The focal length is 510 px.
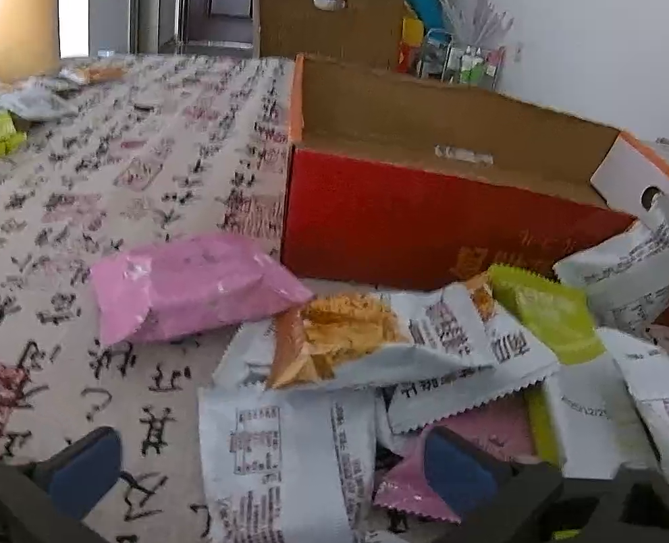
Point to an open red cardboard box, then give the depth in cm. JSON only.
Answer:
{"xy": [418, 222], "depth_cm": 23.8}

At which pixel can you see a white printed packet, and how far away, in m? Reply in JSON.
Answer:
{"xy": [283, 485], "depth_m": 0.142}

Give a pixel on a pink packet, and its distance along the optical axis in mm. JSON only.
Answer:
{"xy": [196, 286], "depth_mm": 193}

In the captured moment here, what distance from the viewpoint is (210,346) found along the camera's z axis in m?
0.21

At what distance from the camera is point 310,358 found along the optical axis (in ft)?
0.52

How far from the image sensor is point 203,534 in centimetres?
13.9

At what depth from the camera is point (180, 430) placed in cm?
17.0

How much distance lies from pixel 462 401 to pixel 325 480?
0.06 meters

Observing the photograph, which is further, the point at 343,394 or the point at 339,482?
the point at 343,394

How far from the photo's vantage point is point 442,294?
20.4cm

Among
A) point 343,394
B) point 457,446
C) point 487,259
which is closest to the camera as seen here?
point 457,446

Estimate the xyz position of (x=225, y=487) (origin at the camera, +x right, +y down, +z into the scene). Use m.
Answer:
(-0.033, 0.067, 0.143)

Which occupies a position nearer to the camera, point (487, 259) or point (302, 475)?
point (302, 475)

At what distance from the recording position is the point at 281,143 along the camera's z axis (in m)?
0.41

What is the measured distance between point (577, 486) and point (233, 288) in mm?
147

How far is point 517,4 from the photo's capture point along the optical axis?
1.82 m

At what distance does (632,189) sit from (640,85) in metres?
1.00

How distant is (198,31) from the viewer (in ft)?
13.83

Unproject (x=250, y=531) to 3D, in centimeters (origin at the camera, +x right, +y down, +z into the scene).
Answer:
(-2.2, 7.2, 12.6)
